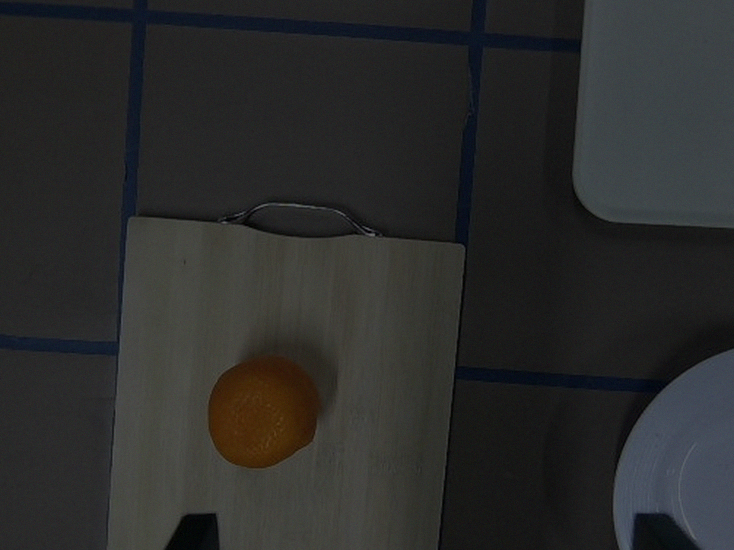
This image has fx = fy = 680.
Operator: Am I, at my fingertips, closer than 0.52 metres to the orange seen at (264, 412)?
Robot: yes
